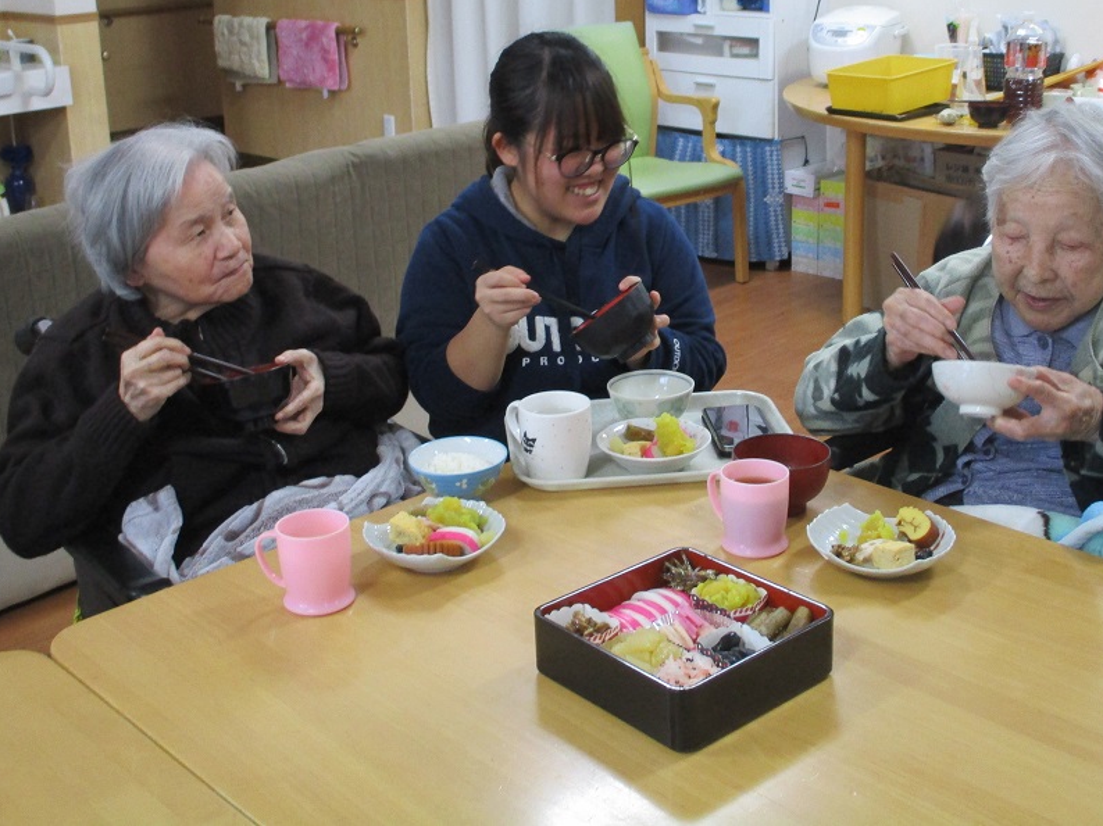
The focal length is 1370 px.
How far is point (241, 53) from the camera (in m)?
6.355
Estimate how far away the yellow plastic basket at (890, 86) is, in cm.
398.6
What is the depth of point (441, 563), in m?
1.458
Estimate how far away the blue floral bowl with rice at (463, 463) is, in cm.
160.3
